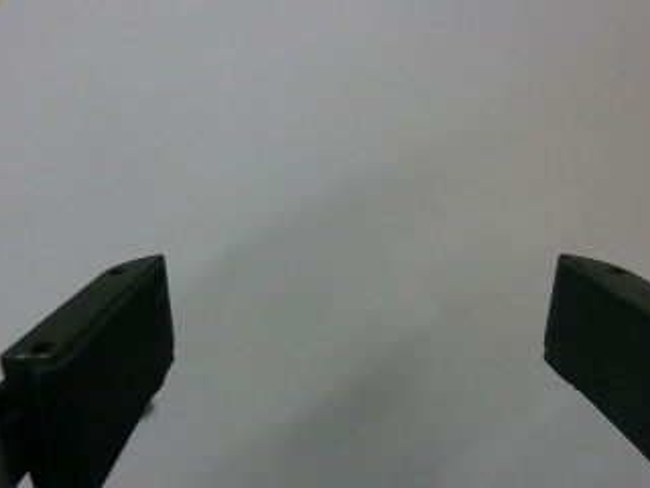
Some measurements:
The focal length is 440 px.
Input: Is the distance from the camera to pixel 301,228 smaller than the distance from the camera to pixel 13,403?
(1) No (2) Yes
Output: 1
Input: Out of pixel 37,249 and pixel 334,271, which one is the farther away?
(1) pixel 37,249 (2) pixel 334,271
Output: 1
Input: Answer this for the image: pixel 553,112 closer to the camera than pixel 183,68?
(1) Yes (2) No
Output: 1
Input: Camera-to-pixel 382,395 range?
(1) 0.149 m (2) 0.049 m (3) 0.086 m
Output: 1
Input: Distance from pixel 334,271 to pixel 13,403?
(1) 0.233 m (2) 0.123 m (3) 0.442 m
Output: 2
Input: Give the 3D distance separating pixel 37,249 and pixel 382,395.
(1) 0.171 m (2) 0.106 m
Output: 1
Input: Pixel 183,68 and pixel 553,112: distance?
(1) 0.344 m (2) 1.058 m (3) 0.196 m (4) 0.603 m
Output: 3
